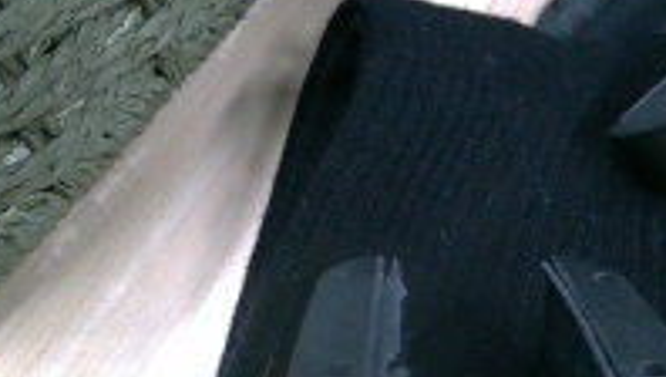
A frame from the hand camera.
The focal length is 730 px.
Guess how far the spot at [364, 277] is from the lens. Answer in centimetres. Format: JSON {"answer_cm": 8.5}
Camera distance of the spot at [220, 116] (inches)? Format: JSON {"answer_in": 5.6}
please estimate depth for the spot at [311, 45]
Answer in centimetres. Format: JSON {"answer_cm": 15.7}
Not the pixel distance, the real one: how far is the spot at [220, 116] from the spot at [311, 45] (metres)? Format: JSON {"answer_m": 0.027}
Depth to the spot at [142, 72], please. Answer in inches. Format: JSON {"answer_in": 5.1}
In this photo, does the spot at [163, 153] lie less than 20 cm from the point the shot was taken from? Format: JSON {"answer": true}
